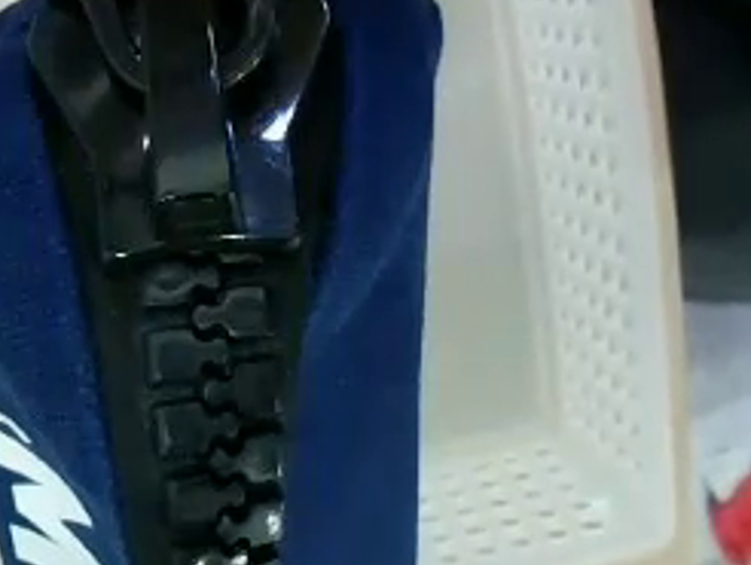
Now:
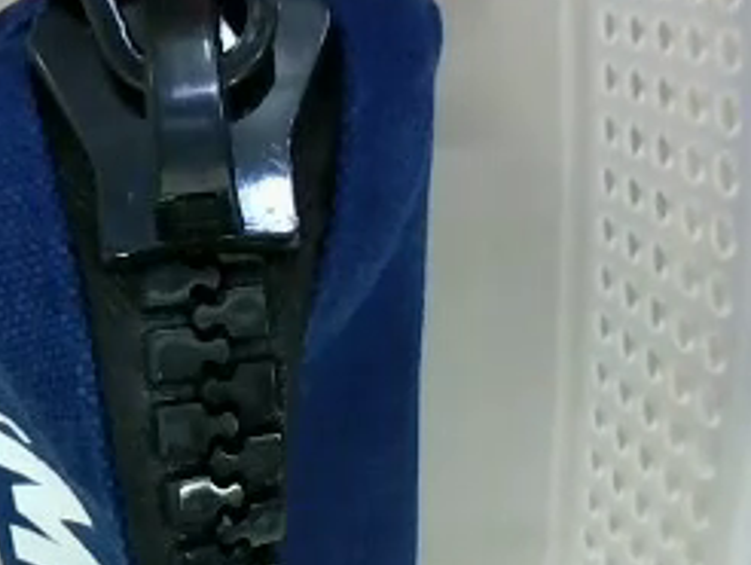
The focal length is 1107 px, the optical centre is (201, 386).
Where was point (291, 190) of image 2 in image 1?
moved
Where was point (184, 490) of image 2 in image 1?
moved
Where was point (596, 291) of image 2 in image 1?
[525, 45]
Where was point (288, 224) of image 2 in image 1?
moved
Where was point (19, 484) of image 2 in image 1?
on the gripper
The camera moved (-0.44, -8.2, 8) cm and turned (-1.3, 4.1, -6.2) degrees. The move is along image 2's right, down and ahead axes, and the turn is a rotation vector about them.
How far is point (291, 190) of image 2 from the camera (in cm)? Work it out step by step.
Same point in image 1: it moved, so can't triangulate
Estimated depth ≈ 10.9 cm
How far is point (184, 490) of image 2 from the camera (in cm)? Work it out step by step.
Same point in image 1: it moved, so can't triangulate
Estimated depth ≈ 11.2 cm
